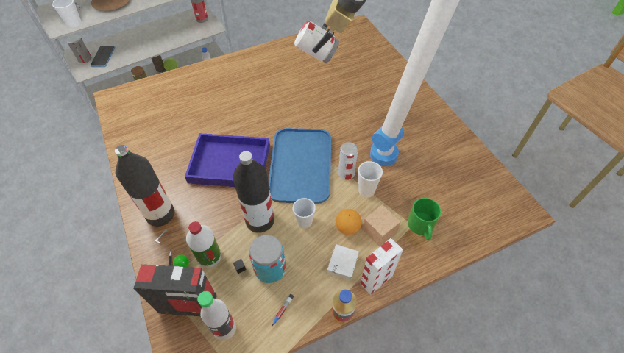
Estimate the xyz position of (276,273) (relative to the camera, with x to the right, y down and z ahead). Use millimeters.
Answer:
(-94, 255, 1083)

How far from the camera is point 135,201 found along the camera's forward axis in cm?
113.1

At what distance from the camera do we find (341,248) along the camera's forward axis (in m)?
1.158

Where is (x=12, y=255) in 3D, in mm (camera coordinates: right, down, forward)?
(-1427, 376, 1959)

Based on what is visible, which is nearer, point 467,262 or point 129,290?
point 467,262

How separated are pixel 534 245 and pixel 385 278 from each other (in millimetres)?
1238

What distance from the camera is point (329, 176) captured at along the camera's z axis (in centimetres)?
132.0

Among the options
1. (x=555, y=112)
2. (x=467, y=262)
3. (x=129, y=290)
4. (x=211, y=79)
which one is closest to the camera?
(x=467, y=262)

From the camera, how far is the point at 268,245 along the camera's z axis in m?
1.057

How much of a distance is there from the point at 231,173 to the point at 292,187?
0.682 feet

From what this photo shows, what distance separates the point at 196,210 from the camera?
1.267 m

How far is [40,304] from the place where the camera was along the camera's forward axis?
1821mm

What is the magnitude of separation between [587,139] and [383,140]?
1.737m

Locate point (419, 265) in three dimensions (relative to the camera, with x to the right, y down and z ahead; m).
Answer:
(0.301, 0.251, 1.157)

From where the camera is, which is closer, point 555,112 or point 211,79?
point 211,79

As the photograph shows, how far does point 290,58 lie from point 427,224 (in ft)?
2.990

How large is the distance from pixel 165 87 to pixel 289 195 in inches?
27.66

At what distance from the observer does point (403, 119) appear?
1.194 metres

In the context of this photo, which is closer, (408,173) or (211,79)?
(408,173)

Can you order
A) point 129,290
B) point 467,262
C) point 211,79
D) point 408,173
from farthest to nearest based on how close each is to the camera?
point 129,290 → point 211,79 → point 408,173 → point 467,262

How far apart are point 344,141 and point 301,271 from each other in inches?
19.41

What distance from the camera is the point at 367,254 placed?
117.8cm

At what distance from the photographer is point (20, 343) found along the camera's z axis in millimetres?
1725
